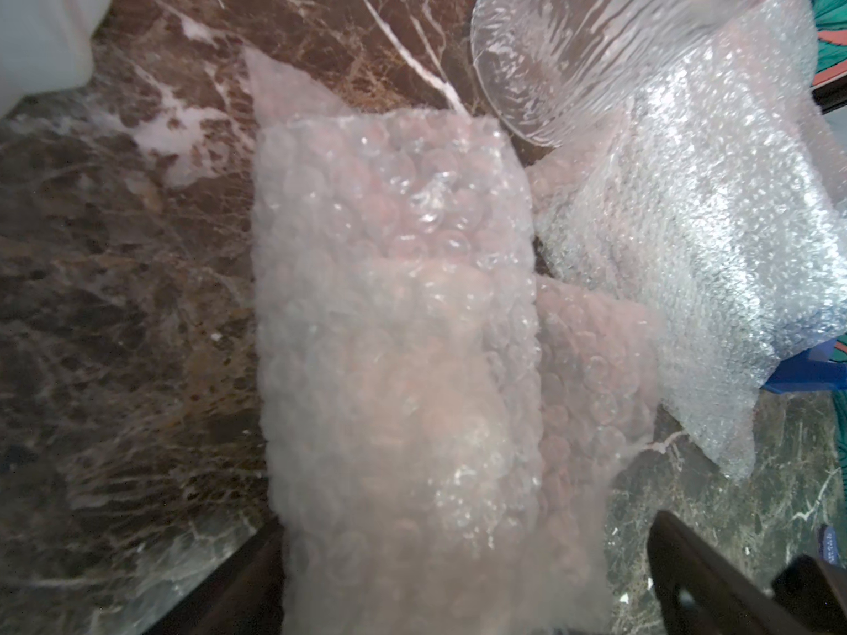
Would pushing the bubble wrap roll seen at (710, 212) to the right, as seen from the camera, move it toward the bubble-wrap roll seen at (397, 343)?
no
If things can only be pushed rightward in the camera's view, which of the bubble-wrap roll seen at (397, 343) or the bubble wrap roll seen at (710, 212) should be pushed to widen the gap between them?
the bubble wrap roll
